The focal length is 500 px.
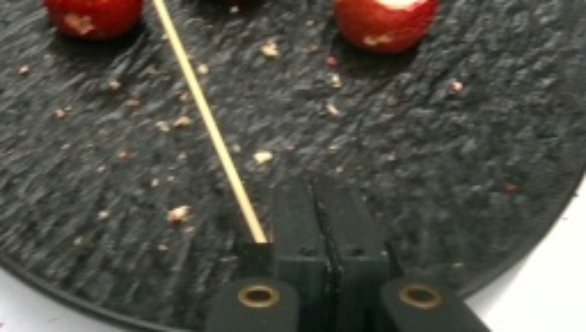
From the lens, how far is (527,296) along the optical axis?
140 millimetres

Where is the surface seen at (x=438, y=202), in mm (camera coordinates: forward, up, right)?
(133, -10, 38)

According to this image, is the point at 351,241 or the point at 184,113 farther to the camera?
the point at 184,113

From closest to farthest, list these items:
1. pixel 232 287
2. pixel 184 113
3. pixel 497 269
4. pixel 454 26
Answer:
pixel 232 287 → pixel 497 269 → pixel 184 113 → pixel 454 26

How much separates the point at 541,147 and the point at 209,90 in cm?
9.5

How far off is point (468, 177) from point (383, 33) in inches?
1.94

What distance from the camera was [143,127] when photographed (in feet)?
0.452

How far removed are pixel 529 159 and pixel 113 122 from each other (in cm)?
11.5

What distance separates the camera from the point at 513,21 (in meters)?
0.168

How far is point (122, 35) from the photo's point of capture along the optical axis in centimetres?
15.3

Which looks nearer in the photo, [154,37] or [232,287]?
[232,287]

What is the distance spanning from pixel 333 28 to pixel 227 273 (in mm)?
92

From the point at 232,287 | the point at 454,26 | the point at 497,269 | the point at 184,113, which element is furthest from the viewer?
the point at 454,26

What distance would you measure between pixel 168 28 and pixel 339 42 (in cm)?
5.5

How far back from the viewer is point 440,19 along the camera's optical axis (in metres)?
0.171

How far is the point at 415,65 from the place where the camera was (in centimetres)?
16.2

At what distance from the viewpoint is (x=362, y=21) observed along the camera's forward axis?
15.2 cm

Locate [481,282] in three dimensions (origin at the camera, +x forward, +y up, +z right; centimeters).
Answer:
(11.6, -2.7, 4.3)

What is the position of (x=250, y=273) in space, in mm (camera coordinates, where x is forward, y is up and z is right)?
(81, -18, -7)

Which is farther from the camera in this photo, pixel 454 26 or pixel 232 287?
pixel 454 26

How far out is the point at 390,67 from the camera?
16.1 centimetres

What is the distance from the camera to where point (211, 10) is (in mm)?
164

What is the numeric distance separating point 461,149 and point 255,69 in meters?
0.065
